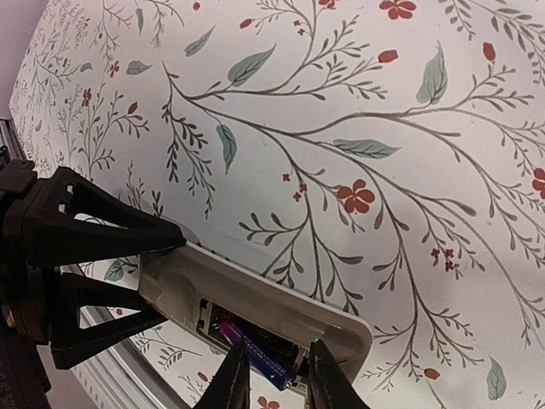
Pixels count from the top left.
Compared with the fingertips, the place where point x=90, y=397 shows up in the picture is lower.
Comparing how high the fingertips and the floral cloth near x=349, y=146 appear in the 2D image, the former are lower.
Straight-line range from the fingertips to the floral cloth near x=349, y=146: 8.8 cm.
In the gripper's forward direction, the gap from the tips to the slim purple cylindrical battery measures 0.7 cm.
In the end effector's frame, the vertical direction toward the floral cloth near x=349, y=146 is up.
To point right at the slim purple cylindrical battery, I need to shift 0.2 cm to the left and 2.5 cm down.
